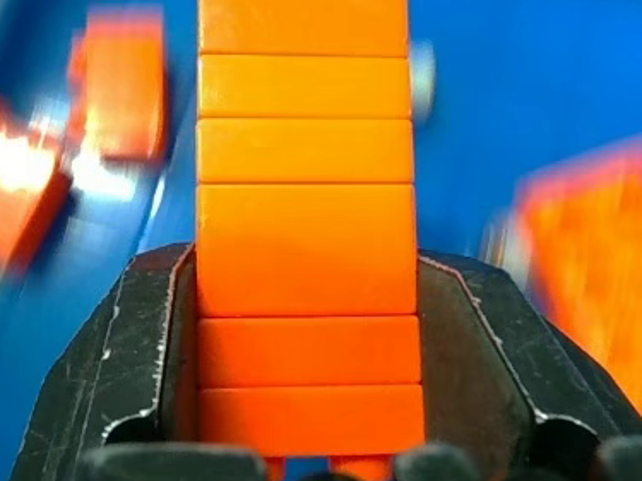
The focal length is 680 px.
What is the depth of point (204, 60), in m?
0.098
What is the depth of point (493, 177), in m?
0.174
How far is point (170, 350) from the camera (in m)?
0.069
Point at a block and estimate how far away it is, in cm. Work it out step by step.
Location: (302, 170)
Endpoints: (199, 151), (413, 151)
Size in pixels = 413 - 199 = 214 px
Real size: about 3.2 cm
Depth = focal length * real size / size in pixels = 680 * 3.2 / 214 = 10.2 cm
